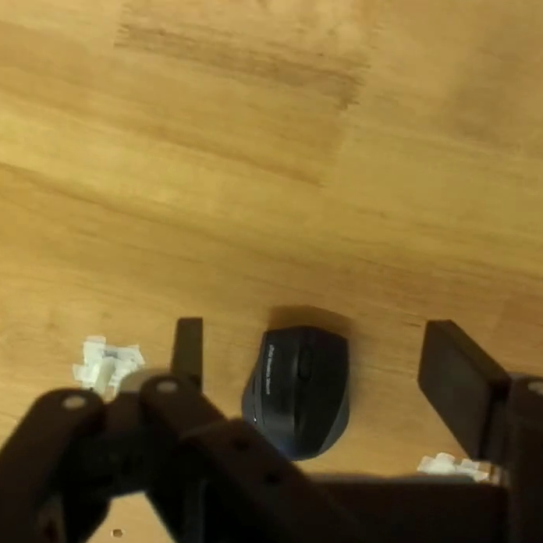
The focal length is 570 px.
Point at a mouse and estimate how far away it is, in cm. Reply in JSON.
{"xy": [300, 390], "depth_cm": 35.0}
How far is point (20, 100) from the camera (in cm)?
32.5
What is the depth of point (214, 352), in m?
0.38
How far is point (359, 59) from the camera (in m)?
0.31
